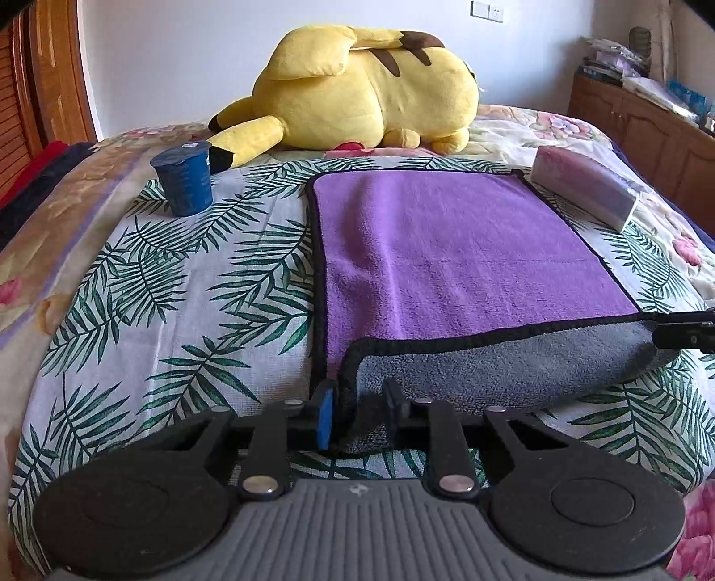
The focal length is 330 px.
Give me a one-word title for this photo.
Folding
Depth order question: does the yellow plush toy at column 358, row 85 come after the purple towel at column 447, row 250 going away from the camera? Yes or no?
yes
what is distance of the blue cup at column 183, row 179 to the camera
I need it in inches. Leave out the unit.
10.5
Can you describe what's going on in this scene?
A black gripper reaches over a bed where a purple cloth with a grey underside lies partly folded on a leaf-patterned sheet. A blue cup and a box sit on either side of the cloth, and a big yellow plush toy lies behind it. Wooden furniture stands along the edges of the room.
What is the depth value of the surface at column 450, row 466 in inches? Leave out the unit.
2.6
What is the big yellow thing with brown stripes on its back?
It's a large plush toy that looks like Pikachu.
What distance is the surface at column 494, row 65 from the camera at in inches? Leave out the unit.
45.2
